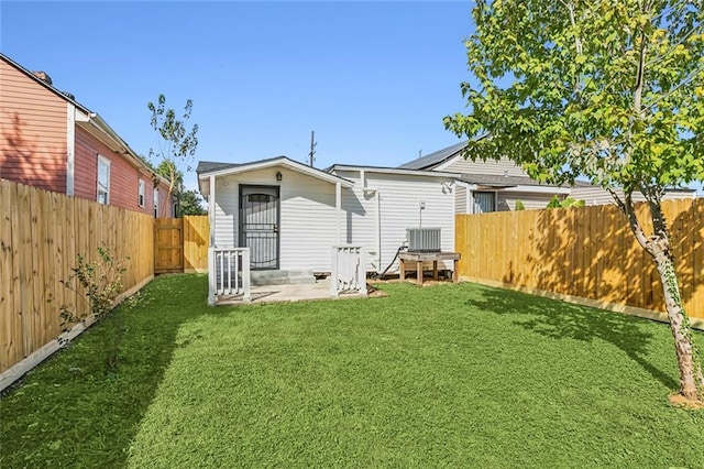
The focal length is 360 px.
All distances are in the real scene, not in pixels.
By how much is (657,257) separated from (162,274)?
12180 mm

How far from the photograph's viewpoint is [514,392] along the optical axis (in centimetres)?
307

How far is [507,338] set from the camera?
4.61 meters

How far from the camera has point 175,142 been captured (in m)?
19.7

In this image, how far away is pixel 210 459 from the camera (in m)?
2.12

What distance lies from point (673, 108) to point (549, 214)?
14.6 ft

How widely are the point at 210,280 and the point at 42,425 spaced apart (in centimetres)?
418

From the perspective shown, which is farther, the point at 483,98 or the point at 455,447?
the point at 483,98

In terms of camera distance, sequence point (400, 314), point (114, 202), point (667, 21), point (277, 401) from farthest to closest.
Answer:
1. point (114, 202)
2. point (400, 314)
3. point (667, 21)
4. point (277, 401)

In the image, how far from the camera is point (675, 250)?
539 centimetres

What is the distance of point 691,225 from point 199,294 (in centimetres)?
874

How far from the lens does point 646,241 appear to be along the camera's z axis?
327 centimetres

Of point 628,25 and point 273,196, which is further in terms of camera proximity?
point 273,196

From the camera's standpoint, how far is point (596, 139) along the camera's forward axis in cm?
305

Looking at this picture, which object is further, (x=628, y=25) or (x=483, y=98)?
(x=483, y=98)

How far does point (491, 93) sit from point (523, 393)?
3.02 m

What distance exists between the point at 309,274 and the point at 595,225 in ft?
20.9

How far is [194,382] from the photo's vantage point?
3.22m

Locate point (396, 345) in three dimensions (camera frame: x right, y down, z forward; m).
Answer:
(0.54, 1.35, 4.34)

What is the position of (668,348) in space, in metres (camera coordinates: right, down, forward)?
(3.74, 1.35, 4.23)

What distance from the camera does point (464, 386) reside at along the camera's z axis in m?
3.16

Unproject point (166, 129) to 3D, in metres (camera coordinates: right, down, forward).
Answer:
(-10.06, -5.70, 19.38)

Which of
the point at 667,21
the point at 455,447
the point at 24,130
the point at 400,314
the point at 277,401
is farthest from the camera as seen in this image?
the point at 24,130
